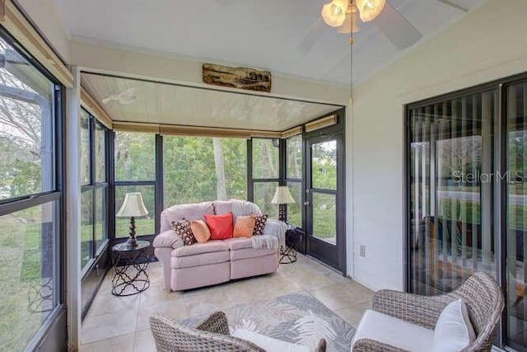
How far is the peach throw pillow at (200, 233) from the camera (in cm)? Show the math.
Opposite edges: (195, 220), (205, 243)
Physical size ≈ 34.2 cm
Size in the image = √((205 − 195)² + (243 − 220)²) = 25 px
Focal length ≈ 250 px
Depth = focal length × physical size / size in the image = 250 × 34.2 / 25 = 342.0 cm
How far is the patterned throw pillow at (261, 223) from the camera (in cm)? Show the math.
Opposite edges: (261, 214), (259, 235)
Physical size ≈ 31.0 cm
Size in the image = √((261 − 259)² + (235 − 214)²) = 21 px
Depth = focal length × physical size / size in the image = 250 × 31.0 / 21 = 369.0 cm
